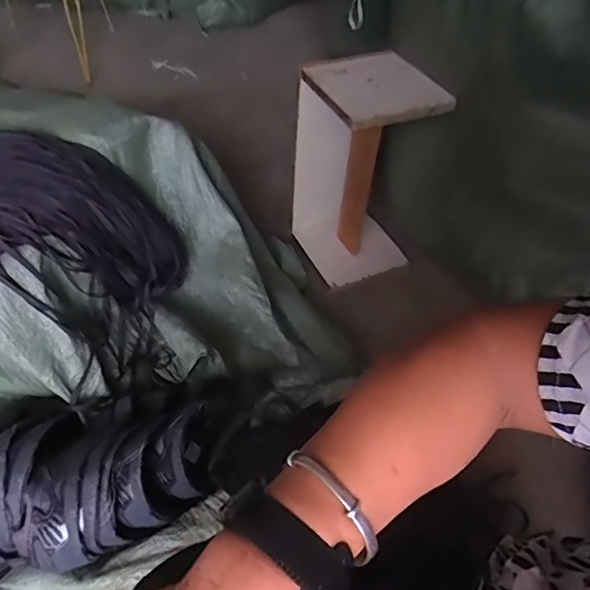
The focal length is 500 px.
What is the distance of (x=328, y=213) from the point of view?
3.848 feet

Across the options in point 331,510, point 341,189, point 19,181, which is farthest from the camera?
point 341,189

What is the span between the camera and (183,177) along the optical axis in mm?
960

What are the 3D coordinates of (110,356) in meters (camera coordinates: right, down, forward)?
(-0.315, 0.105, 0.857)

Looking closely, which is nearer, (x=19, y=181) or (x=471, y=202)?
(x=19, y=181)

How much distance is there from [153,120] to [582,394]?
2.810 feet

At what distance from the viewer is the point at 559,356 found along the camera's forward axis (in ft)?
0.788

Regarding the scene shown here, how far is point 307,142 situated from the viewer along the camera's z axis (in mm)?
1030

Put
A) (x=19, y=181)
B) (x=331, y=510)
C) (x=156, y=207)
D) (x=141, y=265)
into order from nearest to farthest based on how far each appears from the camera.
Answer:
1. (x=331, y=510)
2. (x=19, y=181)
3. (x=141, y=265)
4. (x=156, y=207)

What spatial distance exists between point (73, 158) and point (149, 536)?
0.564 m

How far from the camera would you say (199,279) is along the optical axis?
38.96 inches

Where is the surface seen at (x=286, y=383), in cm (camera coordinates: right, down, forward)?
(-1.6, 16.5, 93.9)

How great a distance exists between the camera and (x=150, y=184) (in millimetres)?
957

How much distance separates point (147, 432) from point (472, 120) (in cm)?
70.5

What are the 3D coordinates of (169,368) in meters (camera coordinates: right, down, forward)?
(-0.226, 0.132, 0.907)

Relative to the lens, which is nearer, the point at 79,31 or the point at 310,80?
the point at 310,80

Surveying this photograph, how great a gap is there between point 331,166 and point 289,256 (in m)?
0.219

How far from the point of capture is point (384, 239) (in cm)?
124.9

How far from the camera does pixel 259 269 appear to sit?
1.003 meters

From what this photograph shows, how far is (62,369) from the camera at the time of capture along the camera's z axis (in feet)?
2.475

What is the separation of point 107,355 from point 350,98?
640 millimetres

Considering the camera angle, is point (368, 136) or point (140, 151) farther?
point (368, 136)

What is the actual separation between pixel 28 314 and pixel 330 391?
0.491m
